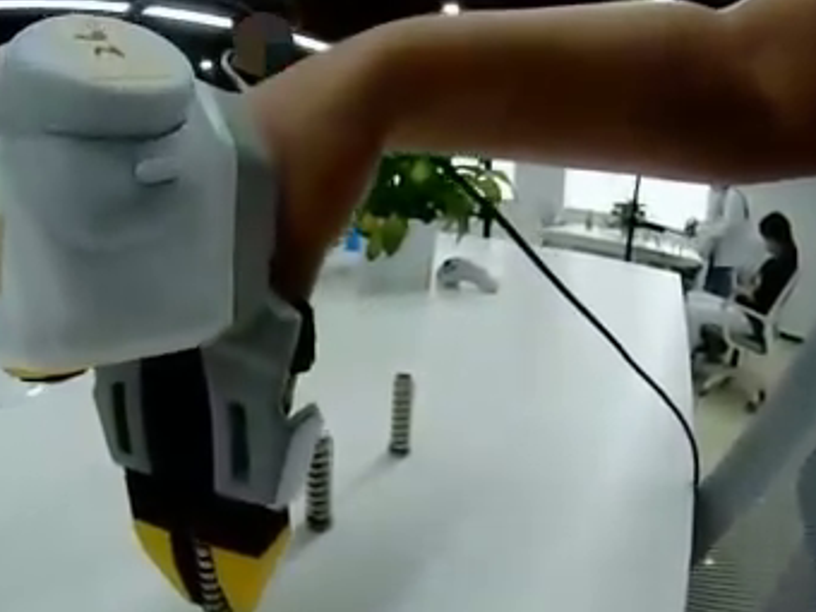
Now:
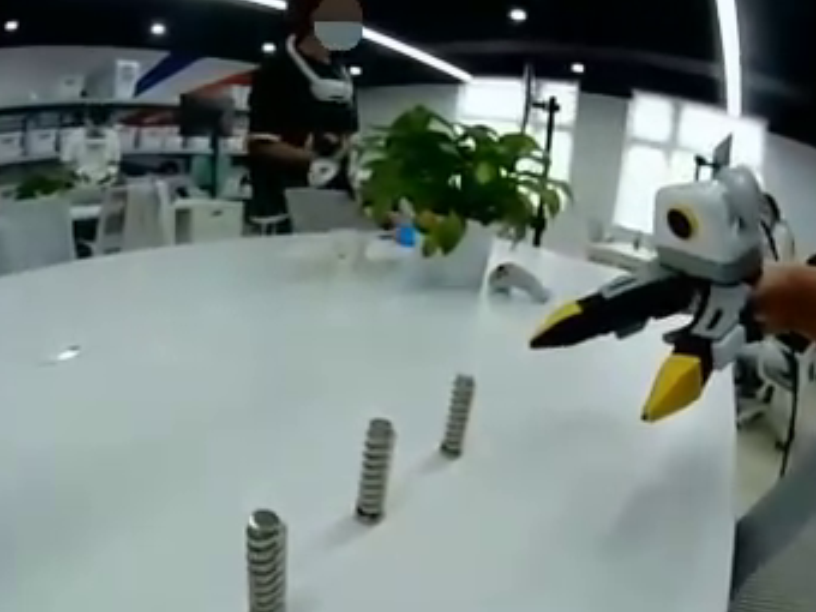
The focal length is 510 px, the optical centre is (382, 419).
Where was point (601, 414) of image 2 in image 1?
[554, 398]
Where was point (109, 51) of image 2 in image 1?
hidden
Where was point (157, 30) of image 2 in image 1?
hidden
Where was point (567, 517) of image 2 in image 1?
[520, 505]
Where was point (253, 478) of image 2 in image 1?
hidden
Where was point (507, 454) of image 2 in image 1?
[458, 450]
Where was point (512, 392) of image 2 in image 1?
[466, 385]
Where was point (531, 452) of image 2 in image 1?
[482, 445]
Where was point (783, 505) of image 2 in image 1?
[742, 467]
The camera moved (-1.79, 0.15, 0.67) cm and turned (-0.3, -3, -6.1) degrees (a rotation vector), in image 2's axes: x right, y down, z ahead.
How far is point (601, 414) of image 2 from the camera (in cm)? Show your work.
Match in image 1: (554, 398)
Lens distortion: too large to triangulate
Depth by eye: about 44.1 cm
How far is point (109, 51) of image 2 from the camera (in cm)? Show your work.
Match in image 1: hidden, so can't triangulate
Depth by eye: about 338.3 cm
